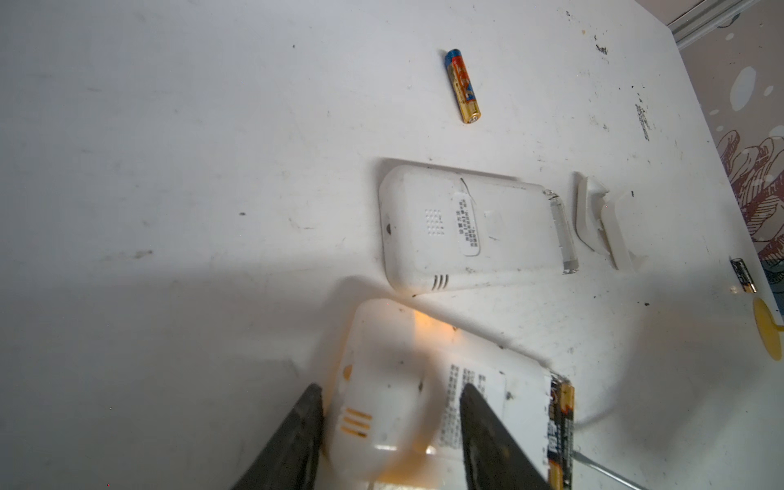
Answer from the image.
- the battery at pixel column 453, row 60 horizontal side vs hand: Right
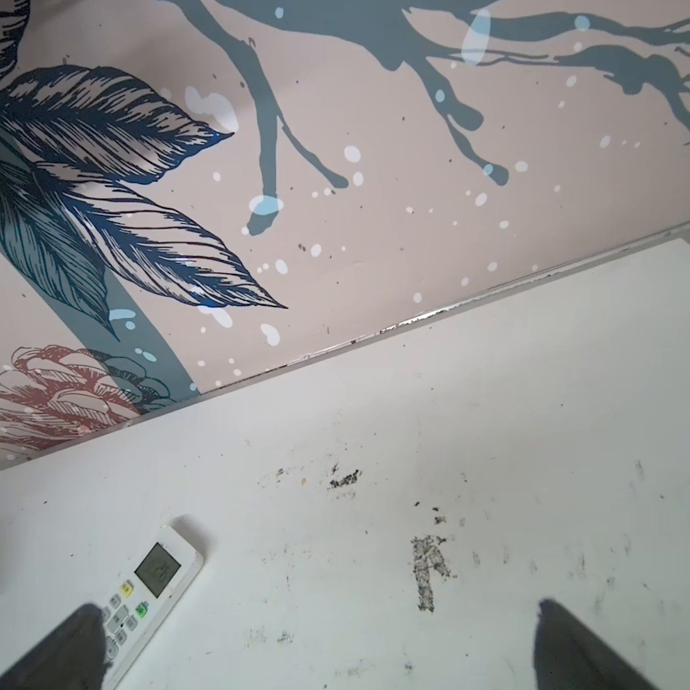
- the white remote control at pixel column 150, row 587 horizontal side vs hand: Left
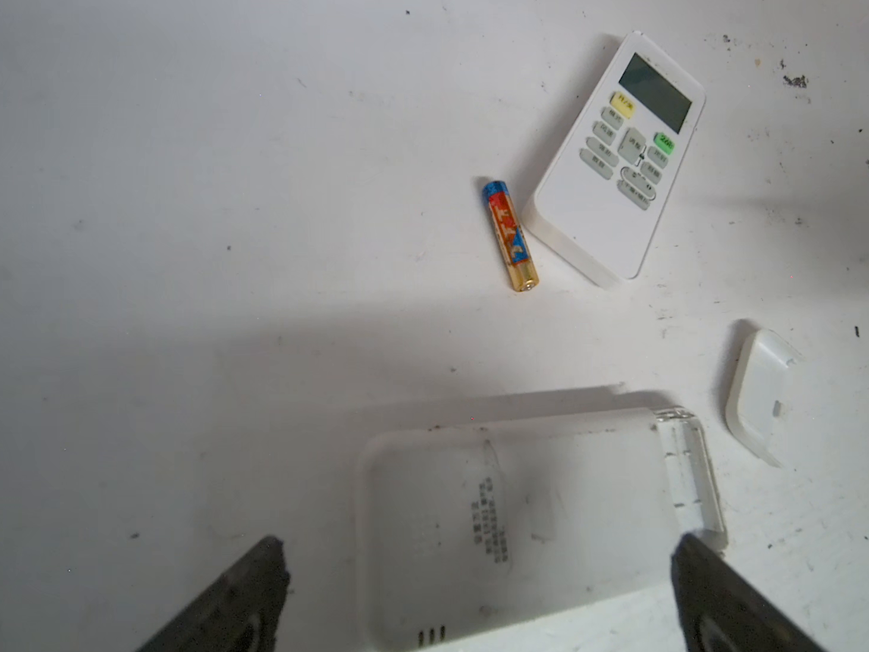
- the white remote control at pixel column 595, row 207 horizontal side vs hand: Right
